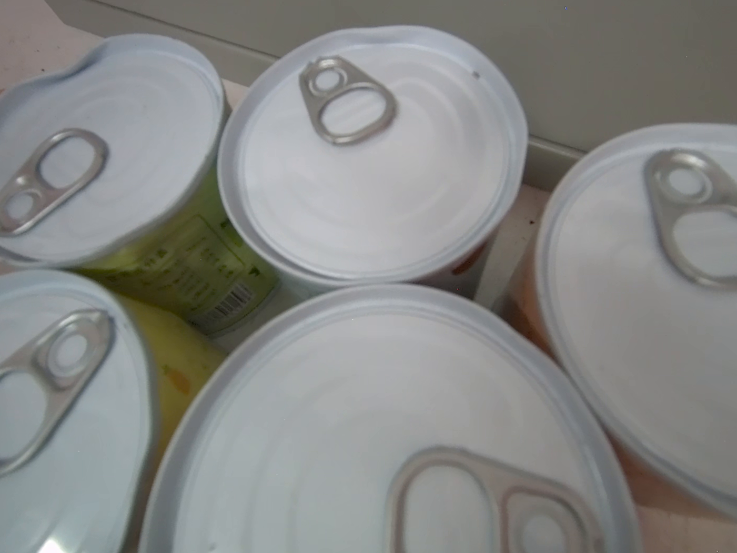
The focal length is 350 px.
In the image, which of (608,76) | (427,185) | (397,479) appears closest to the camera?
(397,479)

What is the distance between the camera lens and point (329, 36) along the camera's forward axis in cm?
10.3

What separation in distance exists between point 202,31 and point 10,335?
0.160 meters

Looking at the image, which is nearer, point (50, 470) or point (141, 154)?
point (50, 470)

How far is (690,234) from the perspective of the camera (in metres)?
0.069

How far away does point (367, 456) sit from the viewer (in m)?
0.060

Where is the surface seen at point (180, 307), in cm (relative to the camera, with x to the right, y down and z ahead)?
(-5.7, 0.9, 11.0)

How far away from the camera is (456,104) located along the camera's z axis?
0.088 metres

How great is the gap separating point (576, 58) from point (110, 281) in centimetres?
14.2

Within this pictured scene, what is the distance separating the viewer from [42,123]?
4.24 inches

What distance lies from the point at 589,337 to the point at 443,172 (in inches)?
1.75

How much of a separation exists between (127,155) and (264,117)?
1.50 inches

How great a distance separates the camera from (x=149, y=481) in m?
0.066

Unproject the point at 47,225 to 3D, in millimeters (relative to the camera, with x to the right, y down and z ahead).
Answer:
(-80, -12, 92)

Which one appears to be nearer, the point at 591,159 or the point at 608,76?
the point at 591,159

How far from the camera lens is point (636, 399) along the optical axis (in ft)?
0.193

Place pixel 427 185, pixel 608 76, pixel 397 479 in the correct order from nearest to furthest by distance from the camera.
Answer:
pixel 397 479 < pixel 427 185 < pixel 608 76

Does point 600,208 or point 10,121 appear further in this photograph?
point 10,121

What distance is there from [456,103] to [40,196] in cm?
10.9

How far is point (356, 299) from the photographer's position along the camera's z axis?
2.82 inches

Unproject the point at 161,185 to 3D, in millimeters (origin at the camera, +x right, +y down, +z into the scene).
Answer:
(-52, -21, 92)

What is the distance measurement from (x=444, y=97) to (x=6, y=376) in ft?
0.376

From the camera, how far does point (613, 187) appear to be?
7.5 cm
